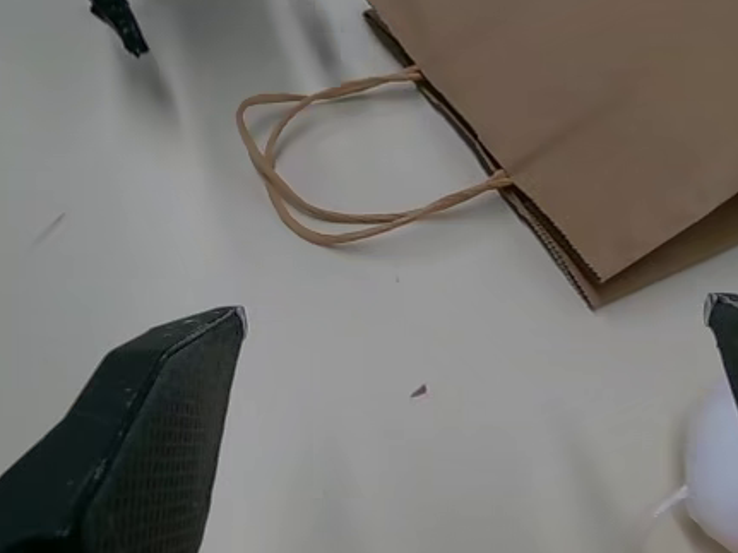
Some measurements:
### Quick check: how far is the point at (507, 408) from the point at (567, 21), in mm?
173 mm

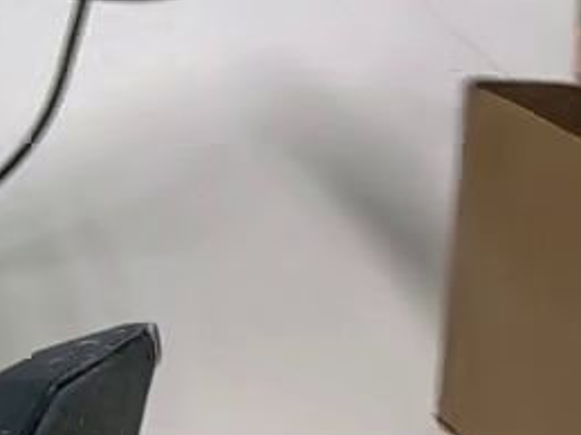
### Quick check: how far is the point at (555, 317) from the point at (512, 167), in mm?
52 mm

